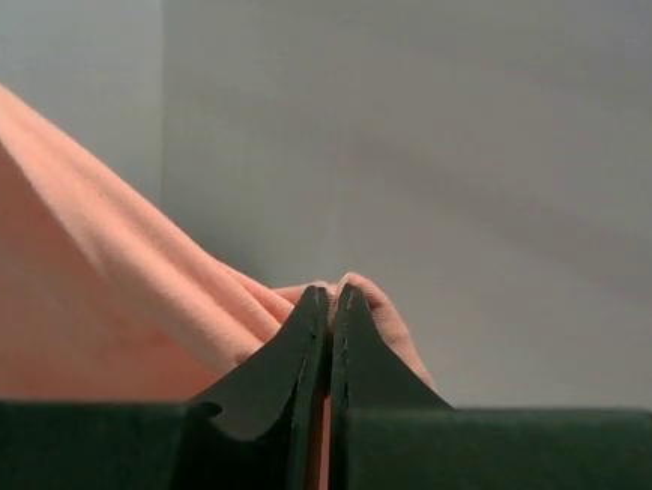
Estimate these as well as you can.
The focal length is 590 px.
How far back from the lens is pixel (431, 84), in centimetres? 72.1 centimetres.
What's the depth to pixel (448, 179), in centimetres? 74.4 centimetres.
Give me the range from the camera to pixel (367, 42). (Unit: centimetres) 76.0 centimetres.
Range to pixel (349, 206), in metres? 0.859 metres.
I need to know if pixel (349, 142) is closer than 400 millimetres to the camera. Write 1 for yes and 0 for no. 0
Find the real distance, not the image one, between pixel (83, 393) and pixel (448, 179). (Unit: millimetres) 618 millimetres.
